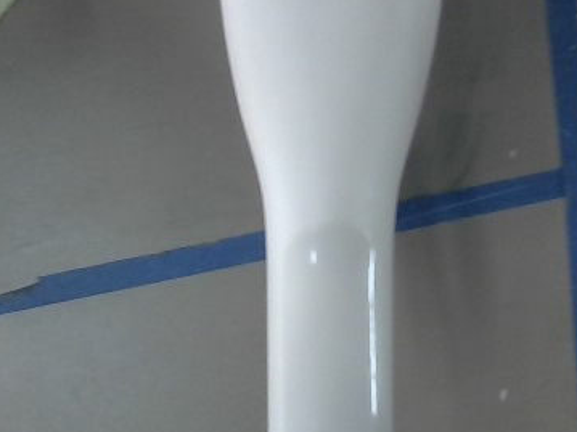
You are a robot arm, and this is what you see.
straight-line distance the surface at column 167, row 376 to the surface at column 145, row 415:
17 mm
the surface at column 145, row 415-the surface at column 314, row 129 closer to camera:
the surface at column 314, row 129
closer one (the surface at column 391, row 63, the surface at column 431, row 371):
the surface at column 391, row 63
nearest pick (the surface at column 45, row 2, the surface at column 167, row 376):
the surface at column 45, row 2
distance camera to the surface at column 254, row 204:
233 mm
